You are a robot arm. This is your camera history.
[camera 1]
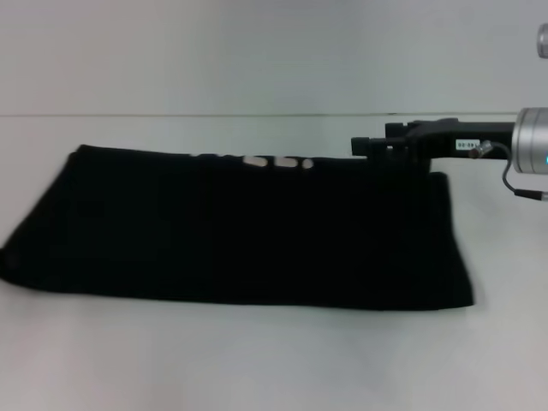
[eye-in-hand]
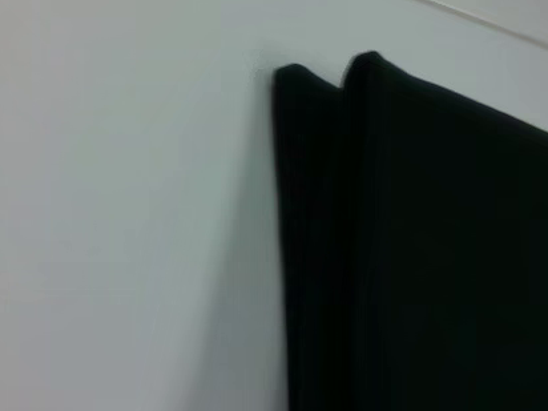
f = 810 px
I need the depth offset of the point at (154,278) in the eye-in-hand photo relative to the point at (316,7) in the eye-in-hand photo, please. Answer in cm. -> roughly -11.7 cm
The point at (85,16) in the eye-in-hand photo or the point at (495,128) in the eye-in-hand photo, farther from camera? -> the point at (495,128) in the eye-in-hand photo
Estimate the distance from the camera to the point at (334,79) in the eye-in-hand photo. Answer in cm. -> roughly 32.8 cm
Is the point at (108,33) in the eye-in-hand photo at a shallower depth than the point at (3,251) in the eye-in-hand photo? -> no
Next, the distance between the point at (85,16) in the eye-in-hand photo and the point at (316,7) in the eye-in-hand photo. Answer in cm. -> roughly 11.2 cm
